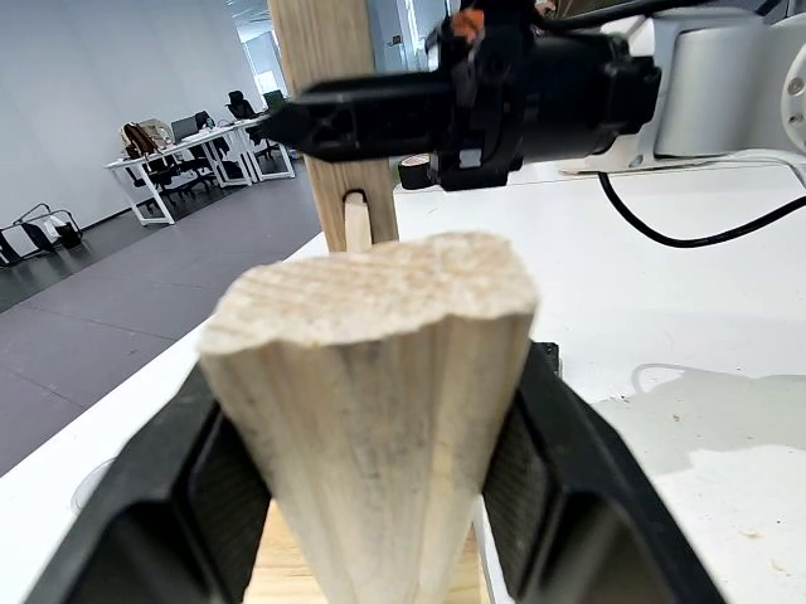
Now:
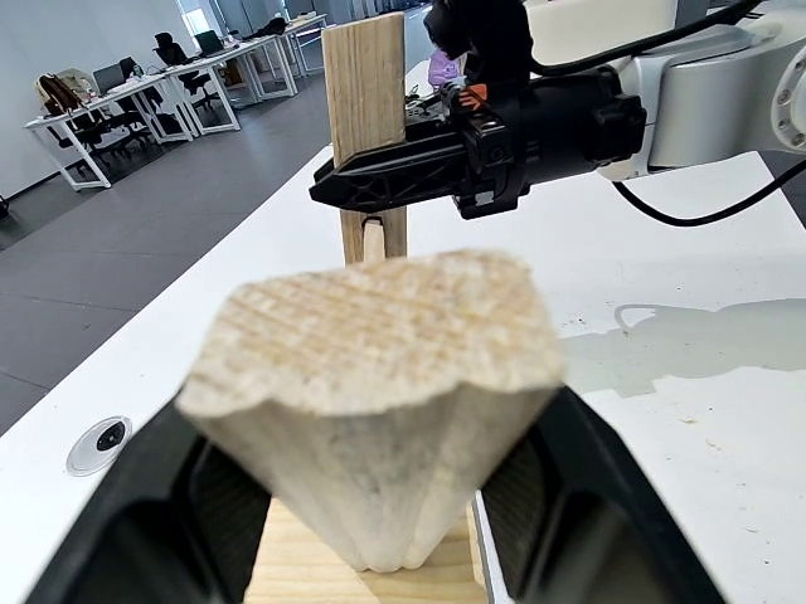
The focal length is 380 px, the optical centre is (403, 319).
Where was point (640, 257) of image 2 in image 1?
[675, 315]
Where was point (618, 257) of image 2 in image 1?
[651, 314]
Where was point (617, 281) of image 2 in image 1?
[648, 339]
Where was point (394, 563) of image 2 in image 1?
out of view
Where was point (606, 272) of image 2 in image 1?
[636, 329]
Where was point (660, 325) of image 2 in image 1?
[695, 391]
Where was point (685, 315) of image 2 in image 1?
[724, 382]
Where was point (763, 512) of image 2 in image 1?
out of view
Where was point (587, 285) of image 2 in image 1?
[614, 341]
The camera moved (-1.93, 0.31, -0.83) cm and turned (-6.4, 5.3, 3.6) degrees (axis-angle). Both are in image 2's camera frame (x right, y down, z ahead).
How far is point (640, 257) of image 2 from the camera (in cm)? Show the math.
In image 1: (675, 315)
Lens distortion: small
Corrected for the turn = (675, 315) rotated by (6.4, -5.3, -3.6) degrees = (625, 259)
Shift in x = 625 - 640 = -15 px
Pixels from centre = 625 - 403 = 222 px
Depth = (focal length * move right - pixels from centre * move ahead) / shift = (380 * (-1.93) - 222 * (-0.83)) / (-15) = (-733.4 - (-184.26)) / (-15) = -549.14 / (-15) = 36.6 cm
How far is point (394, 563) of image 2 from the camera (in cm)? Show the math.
In image 1: out of view, so can't triangulate
Depth by eye ≈ 10.9 cm
